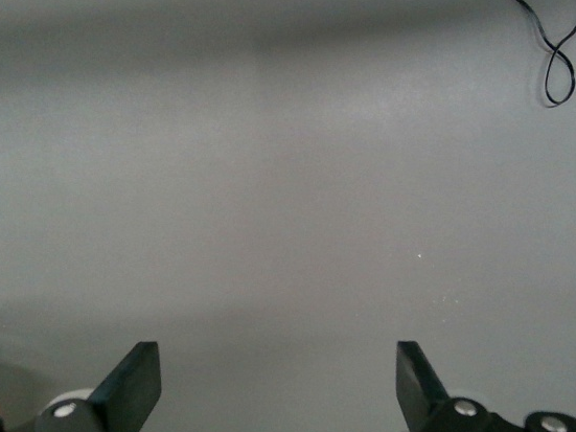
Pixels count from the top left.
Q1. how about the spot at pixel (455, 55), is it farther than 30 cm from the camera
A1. Yes.

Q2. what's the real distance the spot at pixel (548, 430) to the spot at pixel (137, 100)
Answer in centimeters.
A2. They're about 60.4 cm apart.

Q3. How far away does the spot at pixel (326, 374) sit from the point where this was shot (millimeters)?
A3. Approximately 607 mm.

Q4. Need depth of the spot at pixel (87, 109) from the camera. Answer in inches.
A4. Somewhere near 23.3 in.

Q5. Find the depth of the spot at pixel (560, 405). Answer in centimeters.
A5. I'd say 58.3 cm.

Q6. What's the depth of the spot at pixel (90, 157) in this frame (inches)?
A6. That's 23.6 in.

